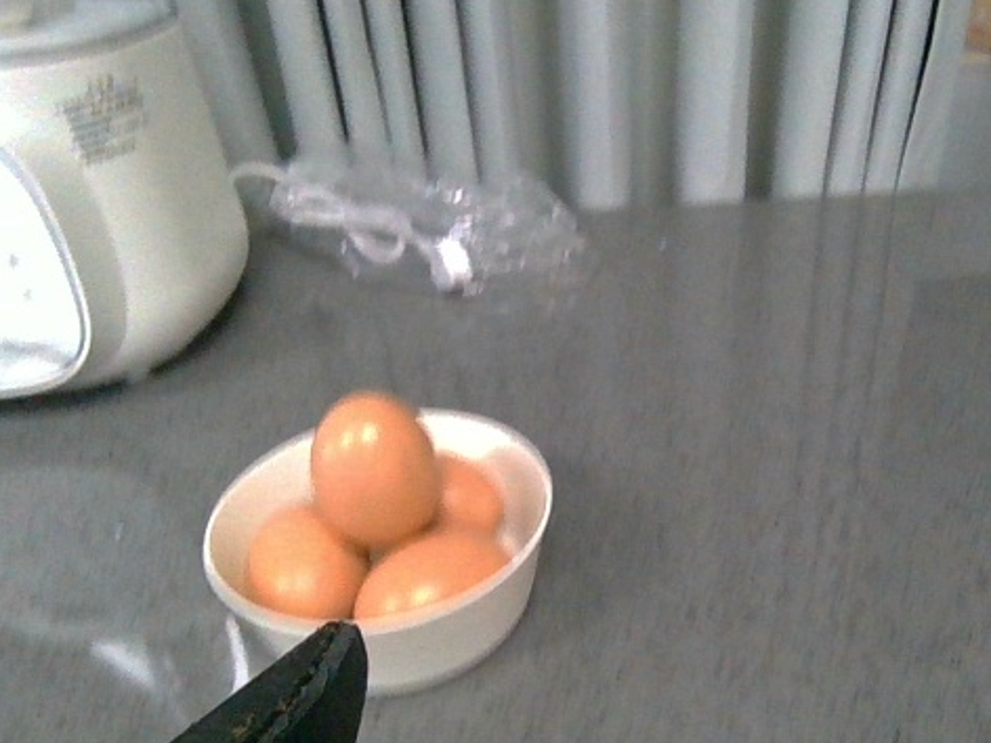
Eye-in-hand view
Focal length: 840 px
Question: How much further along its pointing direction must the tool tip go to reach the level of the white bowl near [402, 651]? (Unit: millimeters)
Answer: approx. 120 millimeters

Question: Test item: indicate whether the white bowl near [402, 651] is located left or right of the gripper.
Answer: left

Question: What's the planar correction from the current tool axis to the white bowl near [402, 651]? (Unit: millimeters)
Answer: left by 78 millimeters; down by 113 millimeters

